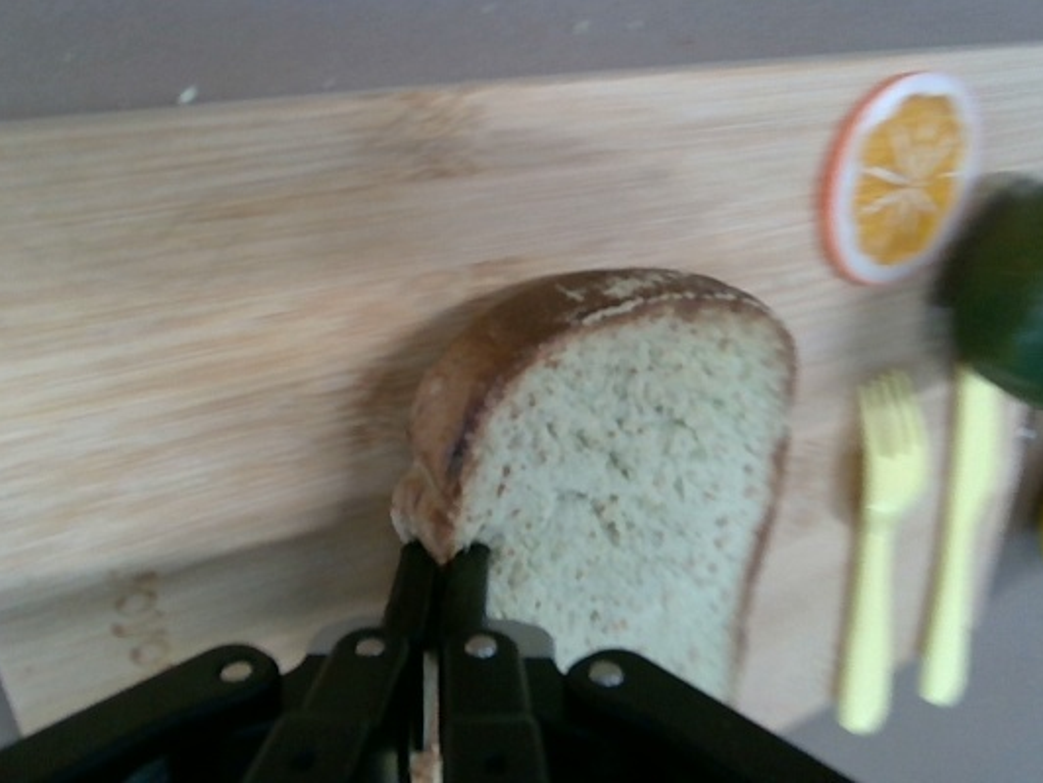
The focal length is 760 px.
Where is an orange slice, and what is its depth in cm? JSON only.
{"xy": [900, 173], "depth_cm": 20.4}
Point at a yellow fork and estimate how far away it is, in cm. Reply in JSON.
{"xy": [893, 424], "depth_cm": 23.5}
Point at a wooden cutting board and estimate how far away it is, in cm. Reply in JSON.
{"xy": [155, 326], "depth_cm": 13.8}
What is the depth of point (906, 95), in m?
0.196
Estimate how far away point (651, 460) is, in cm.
17.5
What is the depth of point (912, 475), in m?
0.241
